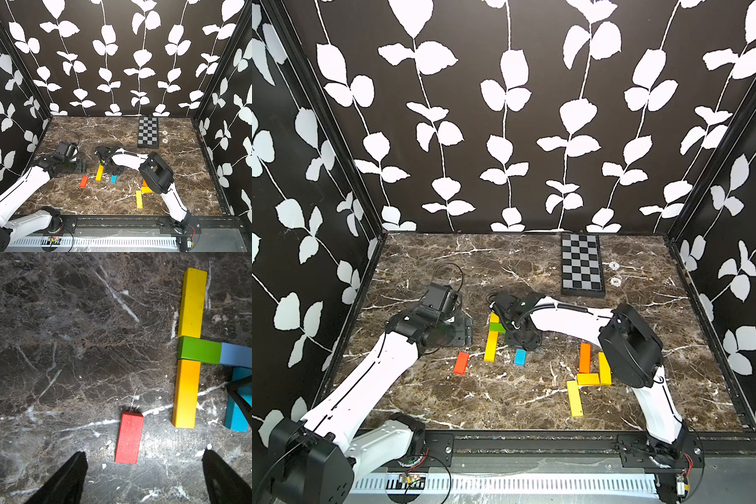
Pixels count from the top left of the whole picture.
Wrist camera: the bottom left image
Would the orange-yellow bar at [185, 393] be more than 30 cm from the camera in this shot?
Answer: no
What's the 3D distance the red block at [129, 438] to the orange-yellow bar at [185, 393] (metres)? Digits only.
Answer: 0.096
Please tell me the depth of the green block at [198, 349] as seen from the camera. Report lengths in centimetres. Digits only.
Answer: 20.3
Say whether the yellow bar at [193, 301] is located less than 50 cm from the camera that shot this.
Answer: yes
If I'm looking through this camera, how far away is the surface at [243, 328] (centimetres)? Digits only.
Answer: 22.1
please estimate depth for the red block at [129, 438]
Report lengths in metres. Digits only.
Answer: 0.204
